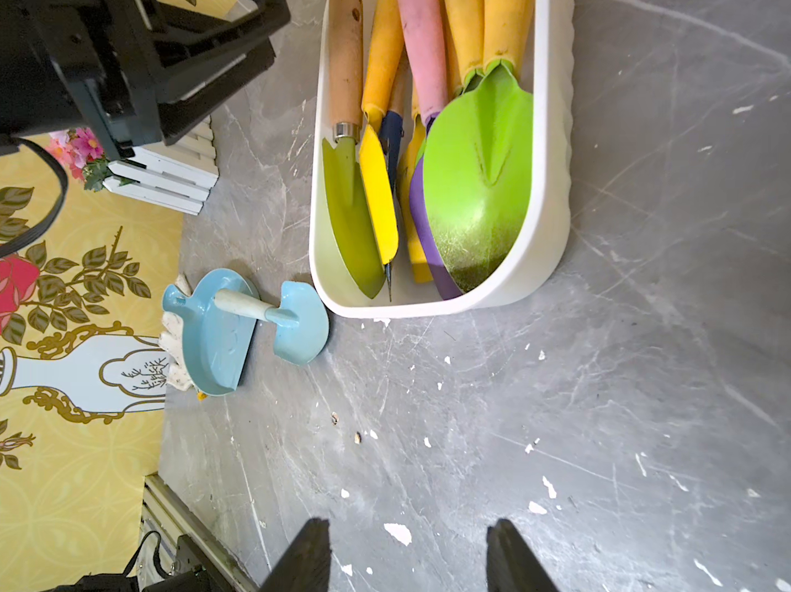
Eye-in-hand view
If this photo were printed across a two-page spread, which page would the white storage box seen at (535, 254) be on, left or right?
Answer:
right
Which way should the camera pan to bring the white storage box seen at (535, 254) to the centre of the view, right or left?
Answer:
right
